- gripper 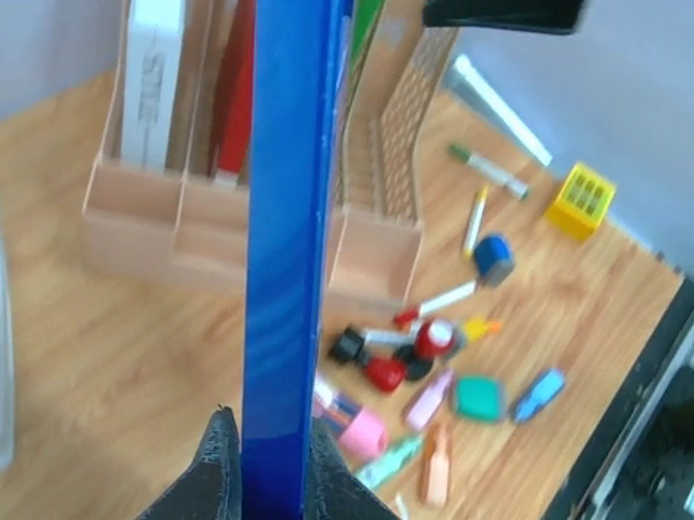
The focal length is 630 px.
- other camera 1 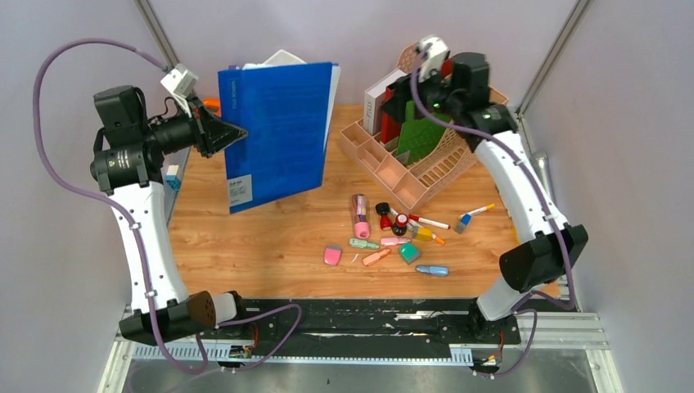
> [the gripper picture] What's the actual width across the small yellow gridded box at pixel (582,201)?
Approx. 68 mm
